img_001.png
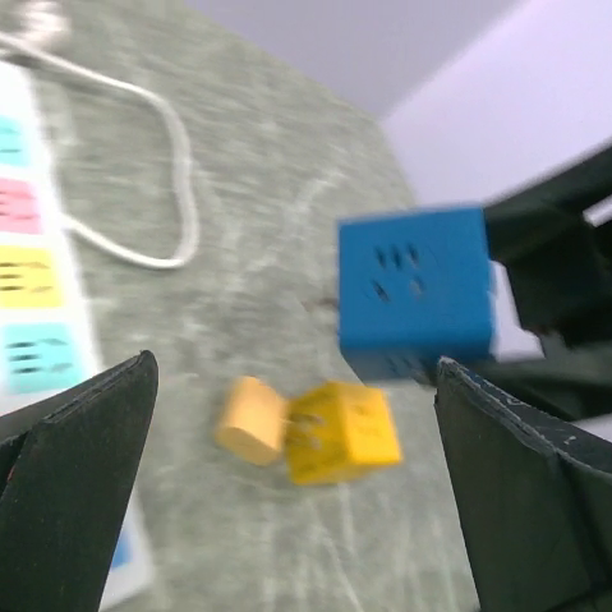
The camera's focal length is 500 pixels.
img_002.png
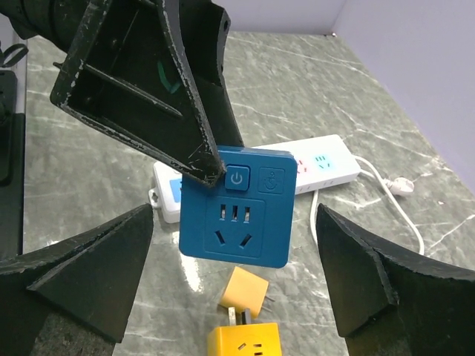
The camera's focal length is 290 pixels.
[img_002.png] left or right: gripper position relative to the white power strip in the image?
left
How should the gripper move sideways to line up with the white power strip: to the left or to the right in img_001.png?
left
